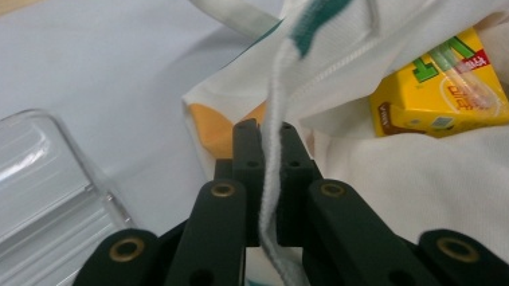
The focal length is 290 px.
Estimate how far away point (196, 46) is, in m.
0.233
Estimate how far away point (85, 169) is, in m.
0.177
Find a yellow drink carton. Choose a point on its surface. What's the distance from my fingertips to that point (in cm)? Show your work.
Where the fingertips would meet: at (258, 144), depth: about 11.4 cm
Yellow drink carton: at (441, 91), depth: about 17.4 cm
Ahead = object depth - fingertip depth = 17.4 - 11.4 = 6.0 cm
Right of the fingertips: about 11.5 cm
Down from the fingertips: about -2.7 cm
Straight-line distance = sqrt(ahead^2 + right^2 + down^2) = sqrt(6.0^2 + 11.5^2 + (-2.7)^2) = 13.2 cm
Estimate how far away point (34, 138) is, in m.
0.183
